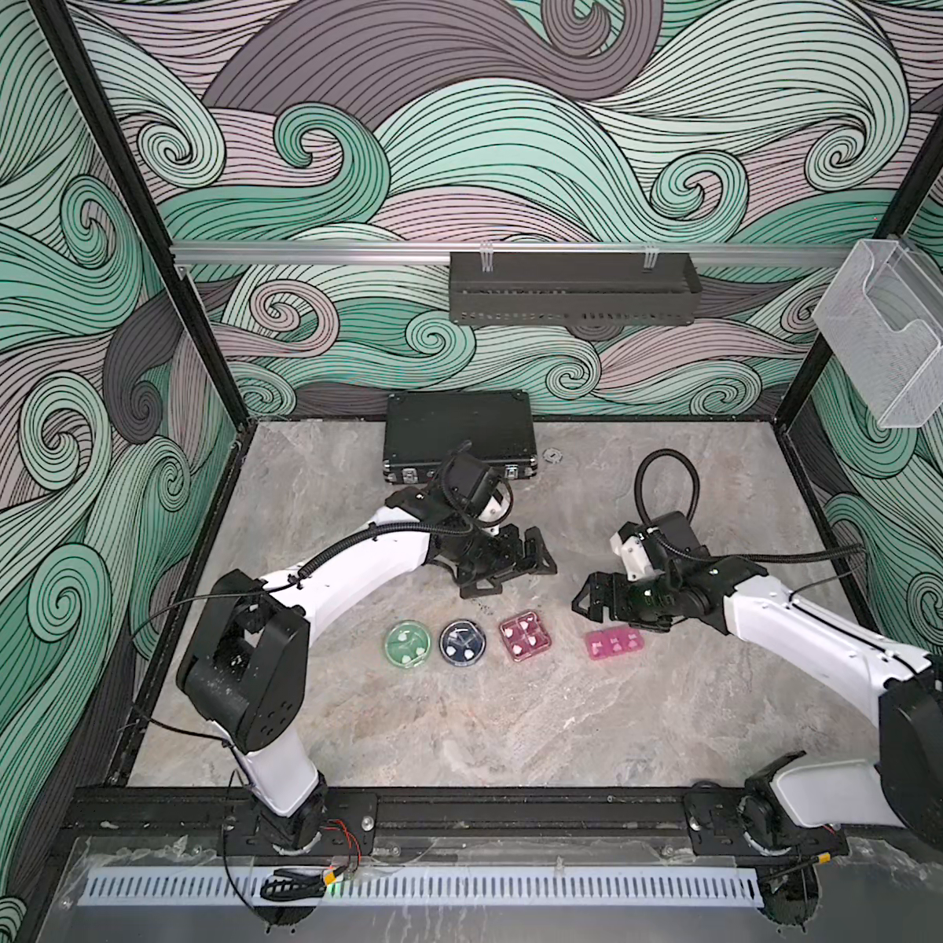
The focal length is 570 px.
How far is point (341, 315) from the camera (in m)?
1.095
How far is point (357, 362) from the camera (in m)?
1.182
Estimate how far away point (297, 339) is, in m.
1.138
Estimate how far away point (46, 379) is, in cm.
73.2
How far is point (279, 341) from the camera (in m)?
1.138
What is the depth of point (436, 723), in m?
0.838
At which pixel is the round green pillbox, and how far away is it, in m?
(408, 643), 0.903 m
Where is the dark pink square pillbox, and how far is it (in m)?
(524, 635), 0.911 m
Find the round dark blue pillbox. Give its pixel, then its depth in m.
(460, 643), 0.904 m
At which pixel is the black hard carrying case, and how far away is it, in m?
(491, 431), 1.154 m
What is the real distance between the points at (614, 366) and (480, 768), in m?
0.788
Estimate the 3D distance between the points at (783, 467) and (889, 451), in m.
0.213
